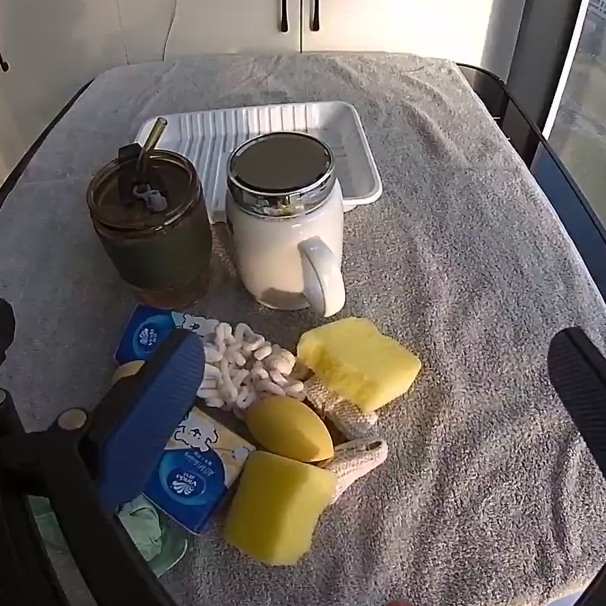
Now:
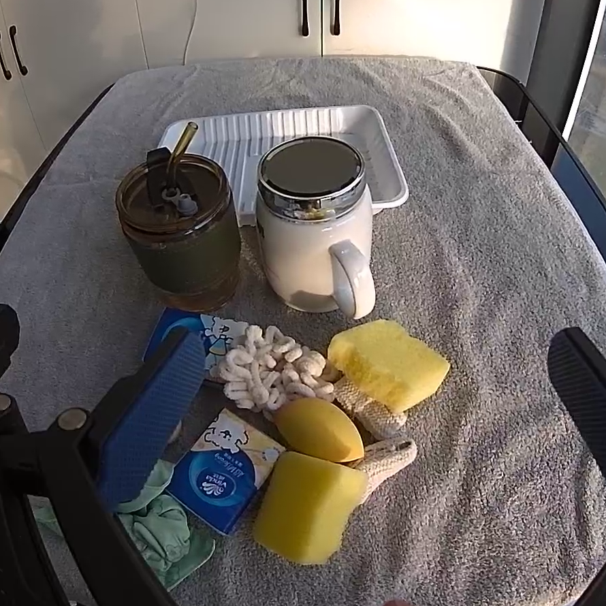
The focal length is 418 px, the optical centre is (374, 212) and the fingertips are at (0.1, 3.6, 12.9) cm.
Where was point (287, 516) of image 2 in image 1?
[257, 516]
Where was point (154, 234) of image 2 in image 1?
[125, 230]
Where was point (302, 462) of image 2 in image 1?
[272, 461]
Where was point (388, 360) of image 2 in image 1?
[358, 358]
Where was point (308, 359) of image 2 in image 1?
[278, 357]
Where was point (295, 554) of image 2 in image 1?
[266, 554]
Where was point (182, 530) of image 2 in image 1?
[153, 529]
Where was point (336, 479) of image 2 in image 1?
[305, 478]
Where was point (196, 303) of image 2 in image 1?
[168, 300]
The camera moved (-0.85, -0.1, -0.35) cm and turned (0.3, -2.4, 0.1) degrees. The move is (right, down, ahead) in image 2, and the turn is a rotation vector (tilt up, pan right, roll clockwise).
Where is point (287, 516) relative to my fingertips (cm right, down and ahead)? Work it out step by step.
Match in image 1: (257, 516)
Lens distortion: too large to triangulate
Depth by eye ≈ 18.1 cm
Right of the camera ≈ -4.7 cm
Down from the camera ≈ 16.7 cm
From the fingertips = (right, down, depth) - fingertips = (-4.7, 16.7, 18.1) - (0.1, 3.6, 12.9) = (-4.8, 13.1, 5.2) cm
Between the fingers? no
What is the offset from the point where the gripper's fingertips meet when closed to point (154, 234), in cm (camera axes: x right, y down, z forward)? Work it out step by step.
Match in image 1: (125, 230)
Lens distortion: too large to triangulate
Depth by eye ≈ 25.3 cm
Right of the camera ≈ -14.7 cm
Down from the camera ≈ 1.5 cm
From the fingertips = (right, down, depth) - fingertips = (-14.7, 1.5, 25.3) - (0.1, 3.6, 12.9) = (-14.8, -2.1, 12.4) cm
Between the fingers? no
